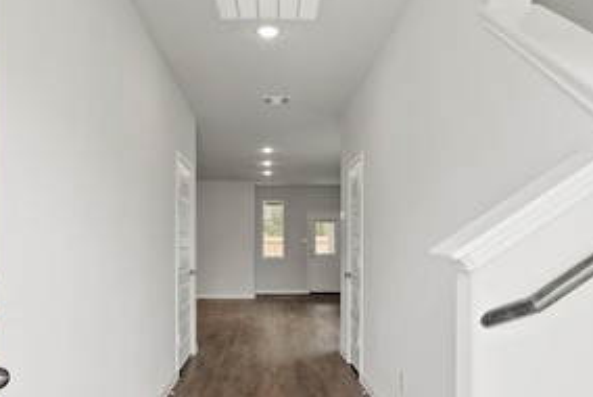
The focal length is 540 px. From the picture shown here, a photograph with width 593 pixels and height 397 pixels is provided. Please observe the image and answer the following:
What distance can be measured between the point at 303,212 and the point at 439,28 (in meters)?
10.1

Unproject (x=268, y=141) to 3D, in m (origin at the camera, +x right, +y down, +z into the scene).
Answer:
(-0.41, -0.77, 7.61)

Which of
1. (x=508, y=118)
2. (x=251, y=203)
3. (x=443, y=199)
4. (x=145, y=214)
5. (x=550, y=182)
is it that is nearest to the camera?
(x=550, y=182)

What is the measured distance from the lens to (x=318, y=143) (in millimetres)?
7661

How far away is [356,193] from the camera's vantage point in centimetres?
510

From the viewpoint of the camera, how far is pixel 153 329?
3701mm

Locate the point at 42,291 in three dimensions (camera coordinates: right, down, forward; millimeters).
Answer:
(-883, 326, 1820)

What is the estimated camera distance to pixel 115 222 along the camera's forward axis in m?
2.88

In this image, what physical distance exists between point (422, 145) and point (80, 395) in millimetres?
2132

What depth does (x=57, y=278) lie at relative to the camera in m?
1.97

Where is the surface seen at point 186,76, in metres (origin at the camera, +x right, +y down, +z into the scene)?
(-0.95, -1.02, 4.70)

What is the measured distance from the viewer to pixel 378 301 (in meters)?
3.99

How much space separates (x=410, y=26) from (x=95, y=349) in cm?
249

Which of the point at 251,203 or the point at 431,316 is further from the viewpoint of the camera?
the point at 251,203

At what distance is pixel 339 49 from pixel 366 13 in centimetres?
61

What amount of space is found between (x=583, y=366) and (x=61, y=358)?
5.66 ft

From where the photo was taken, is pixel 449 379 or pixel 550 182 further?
pixel 449 379

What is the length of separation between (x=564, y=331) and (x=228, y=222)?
11.1 metres

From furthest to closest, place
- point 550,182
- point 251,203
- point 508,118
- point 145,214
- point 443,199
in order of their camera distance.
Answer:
point 251,203 → point 145,214 → point 443,199 → point 508,118 → point 550,182

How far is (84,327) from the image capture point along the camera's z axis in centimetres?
225

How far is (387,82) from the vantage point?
3.93 meters

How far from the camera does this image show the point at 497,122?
213 cm

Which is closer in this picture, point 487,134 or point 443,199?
point 487,134
